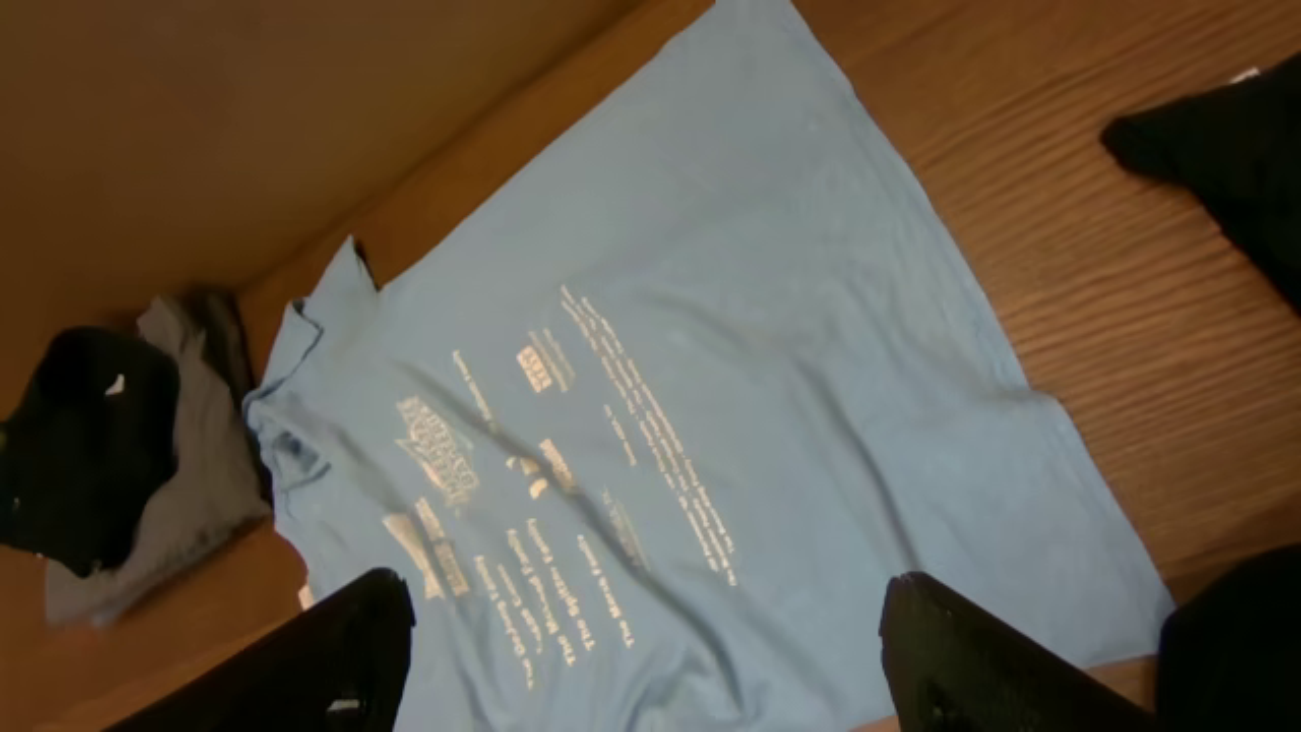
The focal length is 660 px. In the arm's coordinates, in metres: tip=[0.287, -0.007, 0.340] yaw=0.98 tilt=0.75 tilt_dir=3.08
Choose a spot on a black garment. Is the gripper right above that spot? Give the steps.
Black garment: at (1212, 143)
Spot straight below the gripper: (888, 522)
Error right in the picture ≈ 0.178 m
Error up in the picture ≈ 0.200 m
Picture right, in the arm's axes = (cos(yaw), sin(yaw)) = (cos(0.98), sin(0.98)) = (0.557, 0.830)
Picture up, in the arm's axes = (-sin(yaw), cos(yaw)) = (-0.830, 0.557)
Move = error right × picture right + error up × picture up = 0.178 × (0.557, 0.830) + 0.200 × (-0.830, 0.557) = (-0.067, 0.259) m
Goal = tip + move = (0.287, -0.007) + (-0.067, 0.259) = (0.220, 0.252) m
Distance to move = √((-0.067)² + 0.259²) = 0.268 m
Lined up (within 0.02 m)? 0.268 ≥ 0.02, so no
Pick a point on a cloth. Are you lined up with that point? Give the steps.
Cloth: at (671, 415)
Spot straight below the gripper: (888, 522)
Error right in the picture ≈ -0.148 m
Error up in the picture ≈ 0.073 m
Picture right, in the arm's axes = (cos(yaw), sin(yaw)) = (cos(0.98), sin(0.98)) = (0.557, 0.830)
Picture up, in the arm's axes = (-sin(yaw), cos(yaw)) = (-0.830, 0.557)
Move = error right × picture right + error up × picture up = -0.148 × (0.557, 0.830) + 0.073 × (-0.830, 0.557) = (-0.143, -0.082) m
Goal = tip + move = (0.287, -0.007) + (-0.143, -0.082) = (0.144, -0.089) m
Distance to move = √((-0.143)² + (-0.082)²) = 0.165 m
Lined up (within 0.02 m)? 0.165 ≥ 0.02, so no
